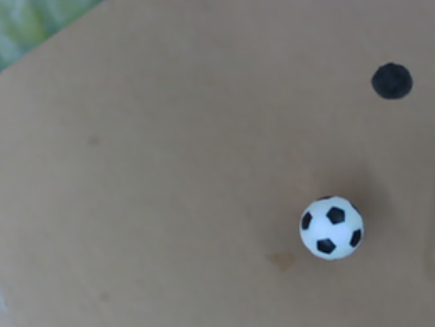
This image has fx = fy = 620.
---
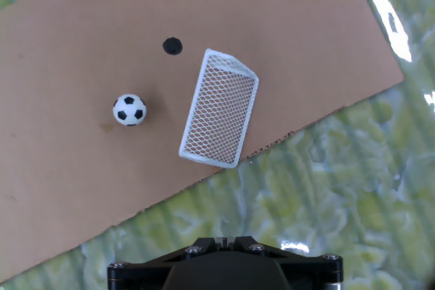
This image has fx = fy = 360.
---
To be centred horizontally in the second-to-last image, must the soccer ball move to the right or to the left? left
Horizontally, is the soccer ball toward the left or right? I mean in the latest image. left
